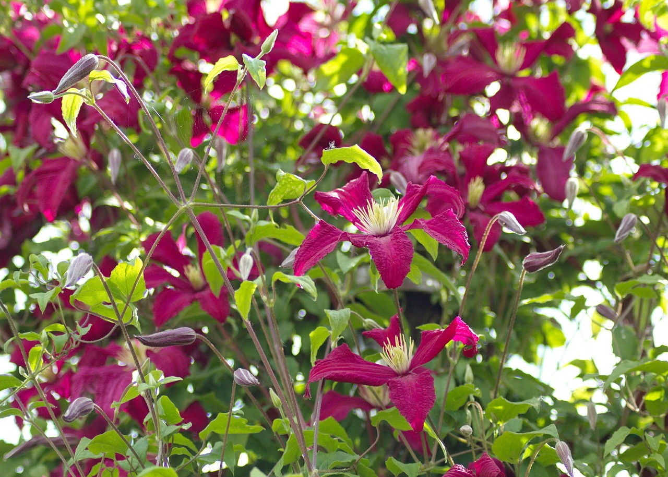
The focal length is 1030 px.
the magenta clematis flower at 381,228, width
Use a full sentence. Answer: In reality, the magenta clematis flower at 381,228 is 0.087m wide.
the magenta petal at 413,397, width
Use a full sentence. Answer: To grasp the magenta petal at 413,397, the gripper must open about 0.025m.
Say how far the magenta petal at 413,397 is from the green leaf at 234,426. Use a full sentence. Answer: Measured in 3D, the distance from the magenta petal at 413,397 to the green leaf at 234,426 is 0.118m.
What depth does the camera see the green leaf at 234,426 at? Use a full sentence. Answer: The distance between the lens and the green leaf at 234,426 is 0.619m.
